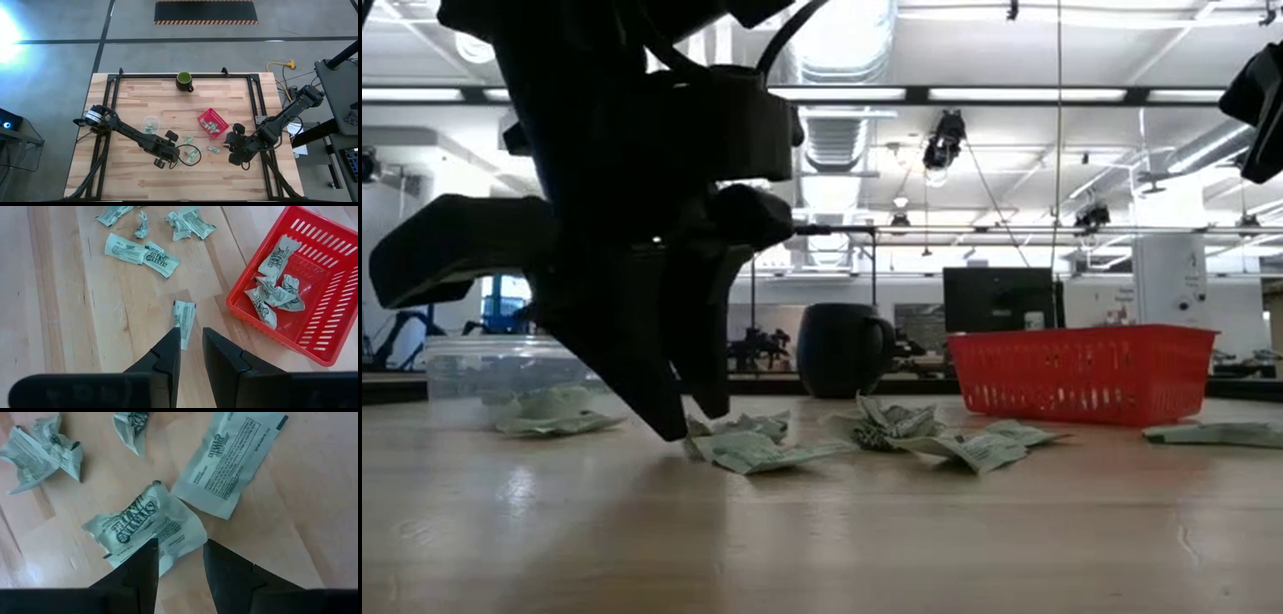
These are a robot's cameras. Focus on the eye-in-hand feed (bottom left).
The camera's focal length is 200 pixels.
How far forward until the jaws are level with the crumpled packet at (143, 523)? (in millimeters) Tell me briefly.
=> 7 millimeters in the pointing direction.
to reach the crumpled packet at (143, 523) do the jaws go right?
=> No.
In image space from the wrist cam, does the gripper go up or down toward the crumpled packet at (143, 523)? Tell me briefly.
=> Go up.
